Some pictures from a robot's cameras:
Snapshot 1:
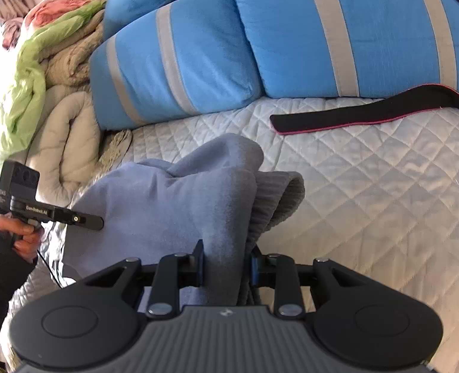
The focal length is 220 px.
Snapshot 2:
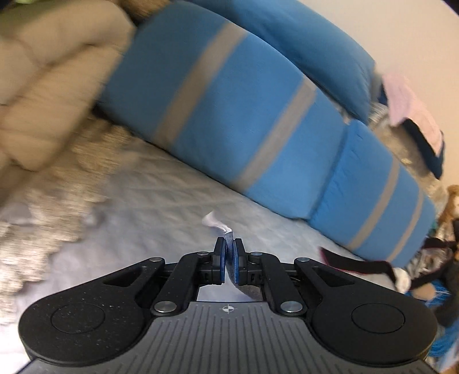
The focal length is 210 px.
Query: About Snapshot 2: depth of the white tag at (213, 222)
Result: 39.1 cm
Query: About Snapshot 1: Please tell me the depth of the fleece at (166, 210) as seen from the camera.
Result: 18.5 cm
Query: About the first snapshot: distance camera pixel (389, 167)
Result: 25.6 cm
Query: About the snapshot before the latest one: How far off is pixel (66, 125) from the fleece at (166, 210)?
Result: 67.9 cm
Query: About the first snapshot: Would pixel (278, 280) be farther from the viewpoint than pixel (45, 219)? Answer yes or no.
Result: no
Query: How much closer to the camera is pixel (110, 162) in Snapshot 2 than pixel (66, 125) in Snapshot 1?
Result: 25.3 cm
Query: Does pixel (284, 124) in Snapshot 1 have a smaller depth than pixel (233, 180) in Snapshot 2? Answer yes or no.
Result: yes
